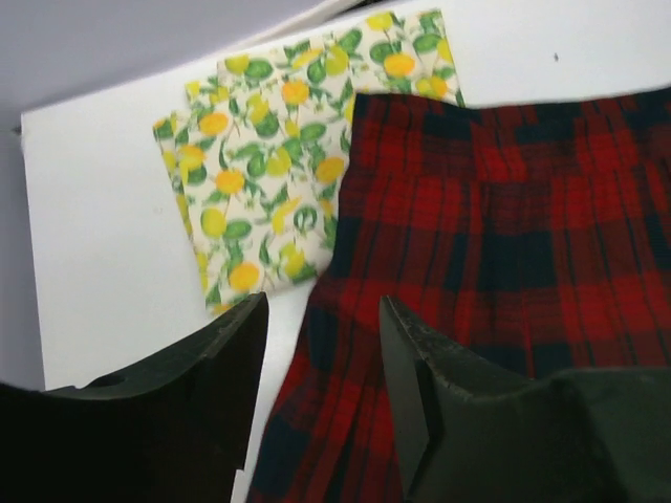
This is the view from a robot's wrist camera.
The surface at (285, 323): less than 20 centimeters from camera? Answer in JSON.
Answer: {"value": false}
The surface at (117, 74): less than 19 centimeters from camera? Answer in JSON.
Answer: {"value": false}
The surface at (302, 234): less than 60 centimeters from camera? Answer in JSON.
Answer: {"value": true}
